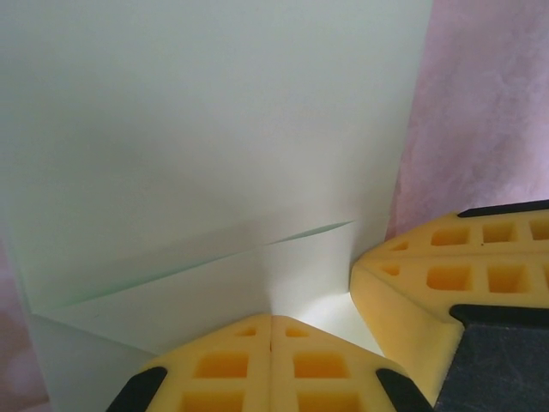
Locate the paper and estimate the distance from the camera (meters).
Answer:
[214,129], 0.066 meters

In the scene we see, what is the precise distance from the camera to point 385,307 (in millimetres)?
87

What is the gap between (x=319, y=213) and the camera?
9.0cm

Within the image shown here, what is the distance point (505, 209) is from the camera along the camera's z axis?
99mm

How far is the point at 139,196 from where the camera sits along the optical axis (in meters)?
0.06

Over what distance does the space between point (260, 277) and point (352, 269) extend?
0.03 metres

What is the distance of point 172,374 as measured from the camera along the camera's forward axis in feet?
0.20

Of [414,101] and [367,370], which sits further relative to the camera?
[414,101]

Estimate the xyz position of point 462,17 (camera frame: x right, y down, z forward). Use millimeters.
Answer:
(55, -54, 95)

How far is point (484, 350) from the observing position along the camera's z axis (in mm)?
61

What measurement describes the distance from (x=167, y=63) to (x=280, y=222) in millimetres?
43

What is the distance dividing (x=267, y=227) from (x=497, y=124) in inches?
4.14

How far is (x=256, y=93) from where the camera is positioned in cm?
6.8

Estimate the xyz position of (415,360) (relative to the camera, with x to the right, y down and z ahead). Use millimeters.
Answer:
(33, 34, 75)

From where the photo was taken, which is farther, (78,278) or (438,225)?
(438,225)

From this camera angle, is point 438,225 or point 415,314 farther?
point 438,225

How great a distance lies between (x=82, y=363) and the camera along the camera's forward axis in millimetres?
67
